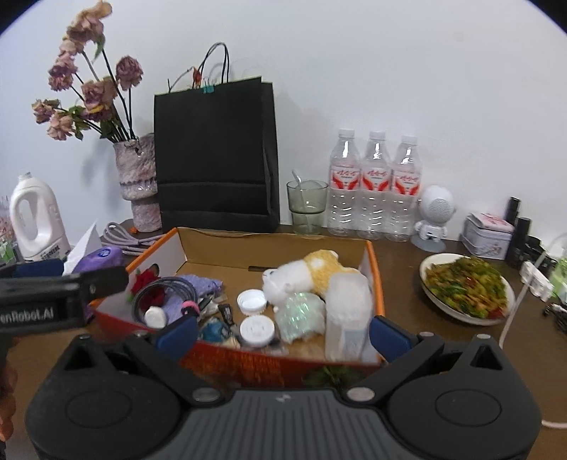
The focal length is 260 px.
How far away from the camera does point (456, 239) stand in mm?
547

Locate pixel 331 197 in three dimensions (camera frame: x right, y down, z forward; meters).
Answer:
(0.094, -0.118, 0.530)

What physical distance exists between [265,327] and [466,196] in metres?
0.529

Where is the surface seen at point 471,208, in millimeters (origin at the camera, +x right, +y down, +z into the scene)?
(439, -108, 503)

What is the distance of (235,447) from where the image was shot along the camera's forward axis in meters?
0.039

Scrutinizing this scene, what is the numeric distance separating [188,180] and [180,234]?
5.18 inches

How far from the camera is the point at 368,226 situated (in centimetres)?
54.5

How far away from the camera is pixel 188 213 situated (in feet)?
1.757

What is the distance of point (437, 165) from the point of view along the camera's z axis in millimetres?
480

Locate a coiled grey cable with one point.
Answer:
(165,288)

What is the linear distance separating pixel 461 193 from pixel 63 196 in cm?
133.3

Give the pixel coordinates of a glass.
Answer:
(307, 205)

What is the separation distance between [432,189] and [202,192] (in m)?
0.471

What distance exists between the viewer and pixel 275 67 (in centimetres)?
45.5

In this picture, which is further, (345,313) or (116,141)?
(116,141)

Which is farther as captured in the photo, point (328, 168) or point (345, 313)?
point (328, 168)

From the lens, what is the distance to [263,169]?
457 mm

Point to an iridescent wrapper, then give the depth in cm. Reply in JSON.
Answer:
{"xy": [301, 313], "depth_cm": 28.4}

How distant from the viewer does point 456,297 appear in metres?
0.310

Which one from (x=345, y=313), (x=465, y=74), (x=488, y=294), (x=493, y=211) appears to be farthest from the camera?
(x=493, y=211)

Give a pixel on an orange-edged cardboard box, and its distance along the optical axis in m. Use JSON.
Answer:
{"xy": [269, 253], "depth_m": 0.428}
